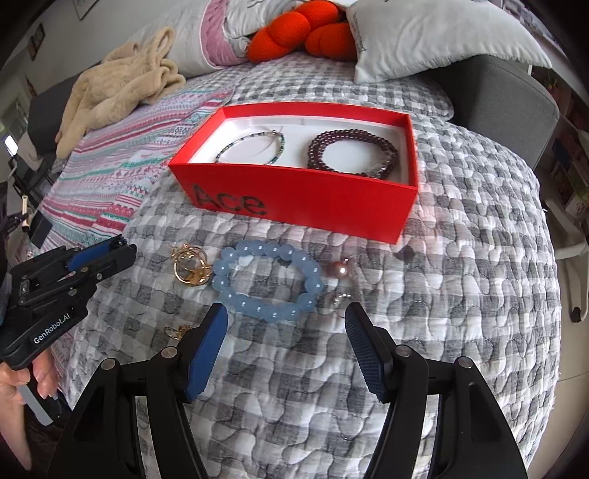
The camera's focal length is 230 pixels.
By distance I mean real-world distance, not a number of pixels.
A straight line from the spot at [125, 160] to the spot at [127, 283] would be 0.427 m long.
Of the two, the spot at [127, 283] and the spot at [299, 313], the one nearest the camera is the spot at [299, 313].
The vector from the spot at [282, 271] to the spot at [225, 147] has a length of 0.125 m.
The photo places the spot at [126, 164] at a depth of 0.382 m.
Of the spot at [125, 160] and the spot at [225, 147], the one farther from the camera is the spot at [125, 160].
Of the spot at [261, 65] and the spot at [282, 271], the camera is farther from the spot at [261, 65].
The spot at [299, 313] lies at a distance from the spot at [261, 65] of about 0.712 m.
